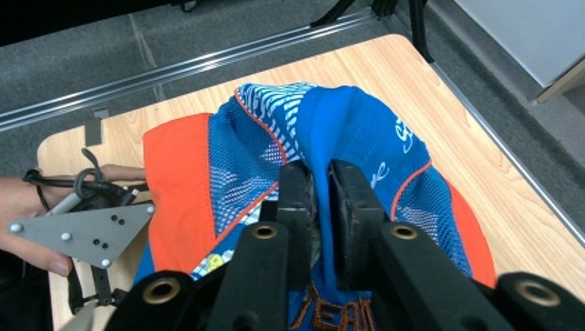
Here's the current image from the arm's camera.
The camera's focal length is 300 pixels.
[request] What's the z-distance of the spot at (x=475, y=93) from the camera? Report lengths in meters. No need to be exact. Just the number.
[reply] 1.3
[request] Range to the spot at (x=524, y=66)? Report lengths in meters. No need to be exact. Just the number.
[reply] 1.2
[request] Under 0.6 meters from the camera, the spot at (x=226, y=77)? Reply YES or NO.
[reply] NO
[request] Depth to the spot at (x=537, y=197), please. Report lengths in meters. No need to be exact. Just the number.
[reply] 0.4
